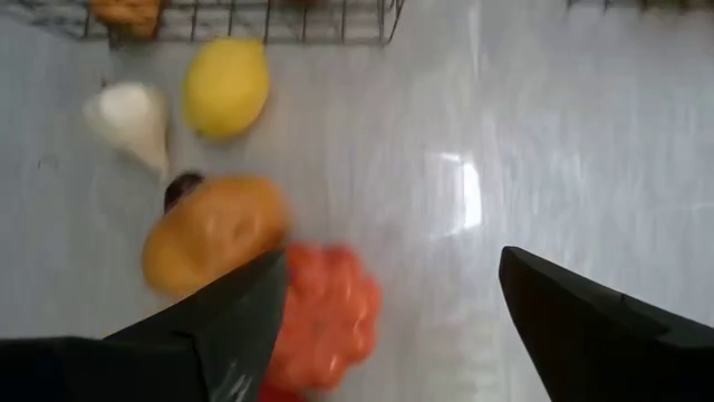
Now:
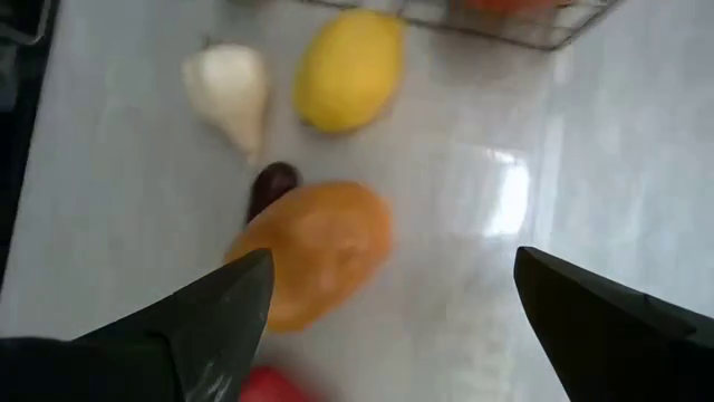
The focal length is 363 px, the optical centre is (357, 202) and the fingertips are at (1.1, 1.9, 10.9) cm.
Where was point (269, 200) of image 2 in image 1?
[175, 203]
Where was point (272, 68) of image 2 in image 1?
[168, 96]
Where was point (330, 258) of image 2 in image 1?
[228, 236]
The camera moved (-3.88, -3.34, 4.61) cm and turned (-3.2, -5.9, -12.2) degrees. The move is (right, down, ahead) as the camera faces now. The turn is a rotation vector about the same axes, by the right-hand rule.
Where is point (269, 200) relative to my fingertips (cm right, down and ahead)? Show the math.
Same point in image 1: (175, 203)
Lens distortion: small
With the camera's turn undone = (175, 203) rotated by (3.2, 5.9, 12.2) degrees = (225, 150)
Parallax in y = 150 − 200 = -50 px
Pixels from centre = 150 − 202 = -52 px
Depth = (focal length × move down − pixels from centre × move ahead) ÷ parallax = (363 × (-3.34) − (-52) × 4.61) ÷ (-50) = (-1212.42 − (-239.72)) ÷ (-50) = -972.7 ÷ (-50) = 19.5 cm
Right of the camera = (x − centre x) × depth ÷ focal length = (269 − 357) × 19.5 ÷ 363 = -4.7 cm
Down from the camera = (y − centre y) × depth ÷ focal length = (200 − 202) × 19.5 ÷ 363 = -0.1 cm
Offset = (right, down, depth) − fingertips = (-4.7, -0.1, 19.5) − (1.1, 1.9, 10.9) = (-5.8, -2.0, 8.6) cm
Between the fingers? no
